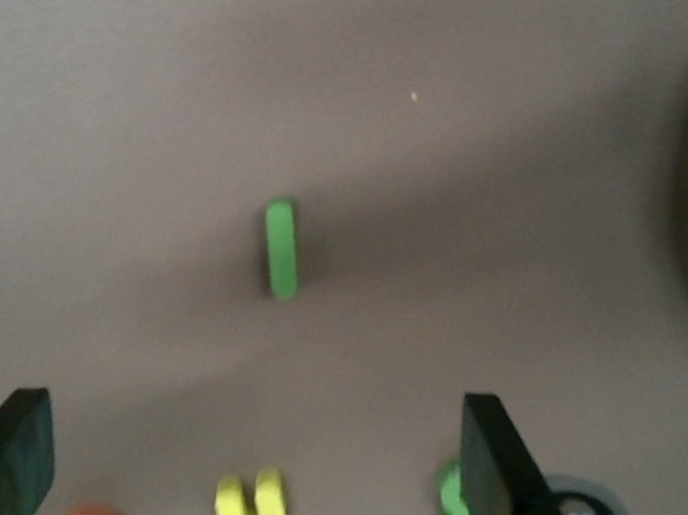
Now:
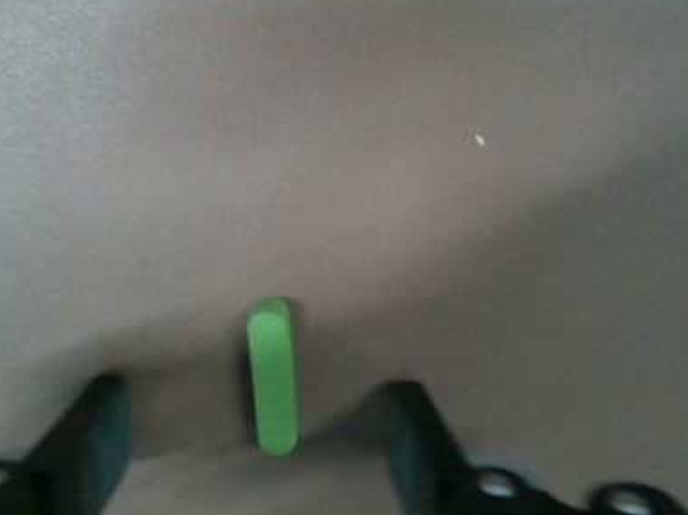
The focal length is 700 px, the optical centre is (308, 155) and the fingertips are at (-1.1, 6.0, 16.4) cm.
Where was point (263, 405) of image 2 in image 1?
[275, 267]
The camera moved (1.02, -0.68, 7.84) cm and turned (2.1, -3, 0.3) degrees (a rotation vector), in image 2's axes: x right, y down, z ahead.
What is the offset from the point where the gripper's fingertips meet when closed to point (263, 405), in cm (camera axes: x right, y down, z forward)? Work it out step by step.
Same point in image 1: (275, 267)
Lens distortion: small
With the camera's turn undone = (275, 267) rotated by (-2.1, 3, -0.3) degrees = (312, 293)
Shift in y = 293 − 405 = -112 px
Pixels from centre = 293 − 155 = 138 px
Depth = (focal length × move down − pixels from centre × move ahead) / shift = (700 × (-0.68) − 138 × 7.84) / (-112) = (-476 − 1081.92) / (-112) = -1557.92 / (-112) = 13.9 cm
Right of the camera = (x − centre x) × depth / focal length = (263 − 308) × 13.9 / 700 = -0.9 cm
Down from the camera = (y − centre y) × depth / focal length = (405 − 155) × 13.9 / 700 = 5.0 cm
Offset = (right, down, depth) − fingertips = (-0.9, 5.0, 13.9) − (-1.1, 6.0, 16.4) = (0.2, -1.0, -2.5) cm
Between the fingers? maybe
